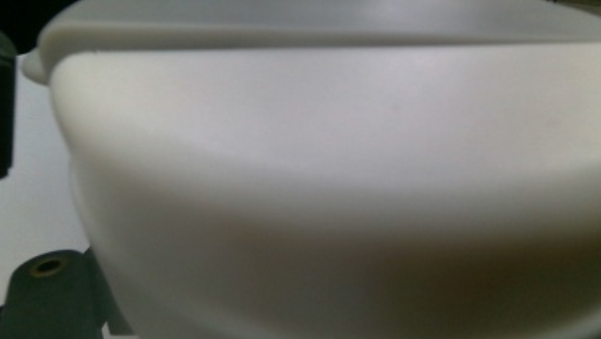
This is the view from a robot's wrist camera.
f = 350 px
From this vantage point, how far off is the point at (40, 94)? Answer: About 26.9 centimeters.
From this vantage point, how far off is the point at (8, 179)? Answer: About 18.9 centimeters.
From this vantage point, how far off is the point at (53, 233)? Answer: About 16.1 centimeters.
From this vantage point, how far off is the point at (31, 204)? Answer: About 17.5 centimeters.
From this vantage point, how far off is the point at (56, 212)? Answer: About 17.2 centimeters.
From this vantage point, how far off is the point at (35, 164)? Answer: About 20.0 centimeters.
